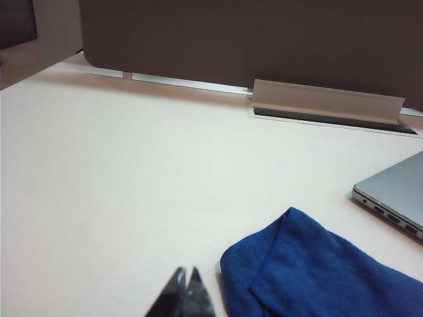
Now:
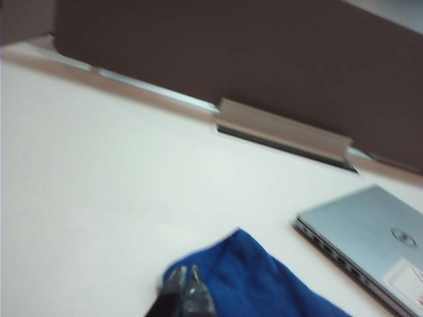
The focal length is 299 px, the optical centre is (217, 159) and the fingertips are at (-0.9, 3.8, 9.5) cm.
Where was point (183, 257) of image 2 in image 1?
[237, 242]
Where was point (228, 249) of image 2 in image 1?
[282, 230]
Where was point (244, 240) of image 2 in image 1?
[299, 218]
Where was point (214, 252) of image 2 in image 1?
[268, 234]
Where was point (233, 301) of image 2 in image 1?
[296, 281]
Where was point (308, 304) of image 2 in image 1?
[378, 277]
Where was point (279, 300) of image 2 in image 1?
[346, 276]
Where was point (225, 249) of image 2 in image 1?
[279, 231]
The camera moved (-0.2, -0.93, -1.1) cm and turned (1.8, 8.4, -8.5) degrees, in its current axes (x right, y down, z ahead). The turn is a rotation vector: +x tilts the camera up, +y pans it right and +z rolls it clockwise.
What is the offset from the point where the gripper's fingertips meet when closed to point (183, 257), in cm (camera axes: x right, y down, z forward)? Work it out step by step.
In image 1: (237, 242)
Lens distortion: small
With the camera's turn undone = (237, 242) rotated by (-1.8, -8.4, 8.5) degrees = (180, 251)
Disparity in y = 251 - 257 = -6 px, too small to triangulate
Depth by eye ≈ 30.4 cm
Right of the camera = (x - centre x) · depth / focal length = (183 - 217) · 30.4 / 299 = -3.5 cm
Down from the camera = (y - centre y) · depth / focal length = (257 - 159) · 30.4 / 299 = 10.0 cm
From the fingertips = (right, down, depth) - fingertips = (-3.5, 10.0, 30.4) - (-0.9, 3.8, 9.5) = (-2.6, 6.2, 20.9) cm
Between the fingers? no
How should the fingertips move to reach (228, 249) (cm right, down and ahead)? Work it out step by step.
In image 1: (282, 230)
Lens distortion: small
With the camera's turn undone = (282, 230) rotated by (-1.8, -8.4, 8.5) degrees = (226, 244)
Disparity in y = 244 - 249 = -5 px, too small to triangulate
Depth by eye ≈ 33.4 cm
Right of the camera = (x - centre x) · depth / focal length = (228 - 217) · 33.4 / 299 = 1.2 cm
Down from the camera = (y - centre y) · depth / focal length = (249 - 159) · 33.4 / 299 = 10.1 cm
From the fingertips = (right, down, depth) - fingertips = (1.2, 10.1, 33.4) - (-0.9, 3.8, 9.5) = (2.1, 6.3, 23.9) cm
Between the fingers? no
